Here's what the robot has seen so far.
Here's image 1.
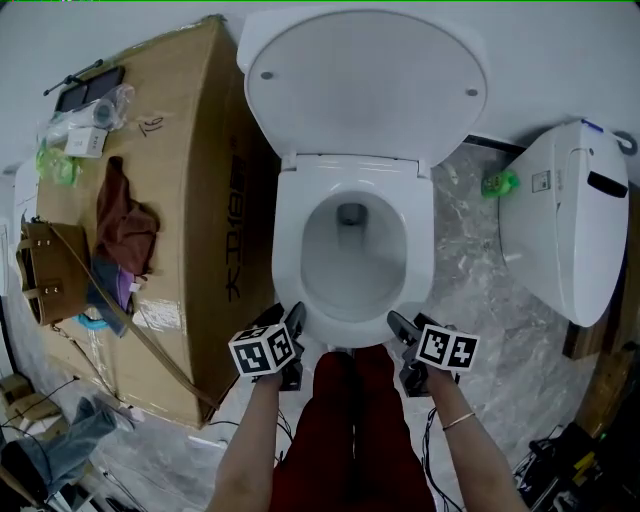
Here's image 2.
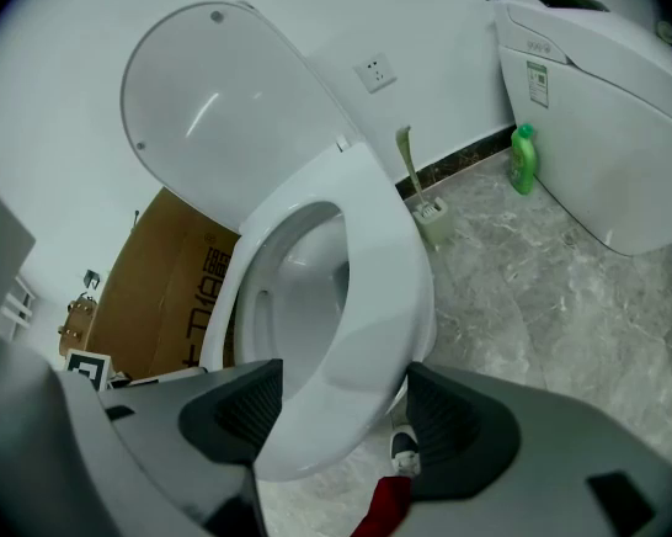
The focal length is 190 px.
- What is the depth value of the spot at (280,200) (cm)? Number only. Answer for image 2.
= 33.5
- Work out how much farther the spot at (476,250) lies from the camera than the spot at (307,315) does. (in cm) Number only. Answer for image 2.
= 6.3
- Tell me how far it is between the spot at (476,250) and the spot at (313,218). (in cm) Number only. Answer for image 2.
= 47.0
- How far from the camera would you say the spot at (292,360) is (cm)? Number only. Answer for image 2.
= 32.8
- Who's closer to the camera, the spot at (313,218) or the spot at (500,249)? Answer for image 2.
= spot at (313,218)
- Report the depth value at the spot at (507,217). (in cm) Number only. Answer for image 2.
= 43.4
